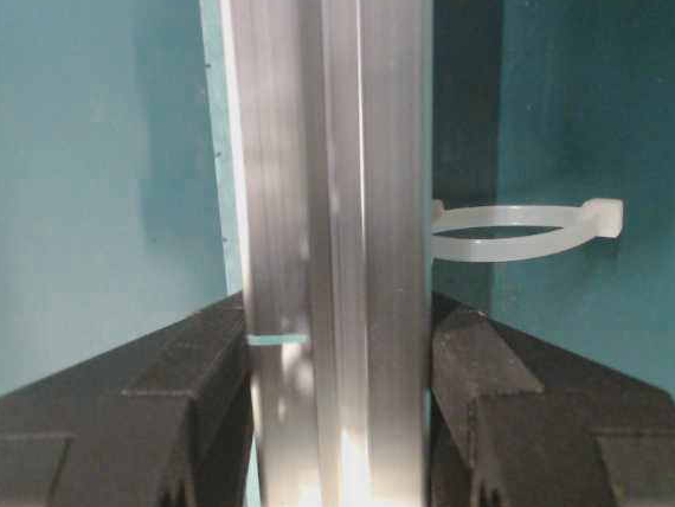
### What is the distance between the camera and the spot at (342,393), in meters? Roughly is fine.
Its depth is about 0.12 m.

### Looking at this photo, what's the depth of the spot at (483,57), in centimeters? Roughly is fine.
Close to 16 cm.

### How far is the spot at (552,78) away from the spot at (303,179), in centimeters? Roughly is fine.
8 cm or so.

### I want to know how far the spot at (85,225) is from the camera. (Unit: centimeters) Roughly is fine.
The camera is 18 cm from the spot at (85,225).

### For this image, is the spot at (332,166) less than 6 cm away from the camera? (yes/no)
no

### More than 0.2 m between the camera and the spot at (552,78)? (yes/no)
no

